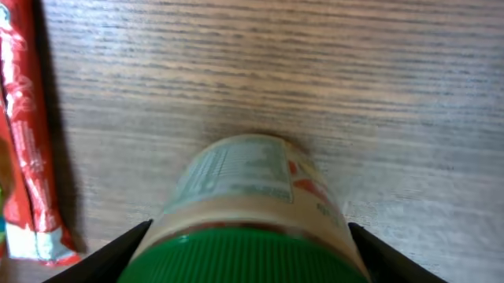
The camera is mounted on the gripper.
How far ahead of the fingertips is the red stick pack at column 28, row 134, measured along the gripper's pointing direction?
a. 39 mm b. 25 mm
b
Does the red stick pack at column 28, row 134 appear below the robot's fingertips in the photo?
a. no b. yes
a
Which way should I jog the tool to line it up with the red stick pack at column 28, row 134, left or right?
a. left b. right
a
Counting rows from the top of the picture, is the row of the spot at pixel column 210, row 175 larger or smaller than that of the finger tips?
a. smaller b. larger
a
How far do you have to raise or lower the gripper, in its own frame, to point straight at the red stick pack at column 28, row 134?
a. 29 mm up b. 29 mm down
a
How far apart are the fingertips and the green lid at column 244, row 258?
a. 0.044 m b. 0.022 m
a
